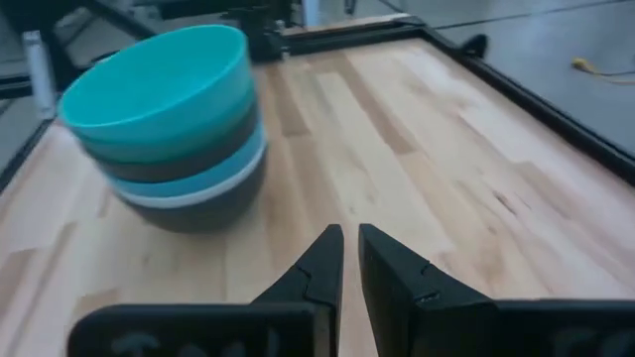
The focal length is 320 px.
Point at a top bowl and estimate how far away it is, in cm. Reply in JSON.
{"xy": [151, 95], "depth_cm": 30.7}
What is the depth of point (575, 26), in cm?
310.5
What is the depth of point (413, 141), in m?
0.437
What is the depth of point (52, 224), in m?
0.357
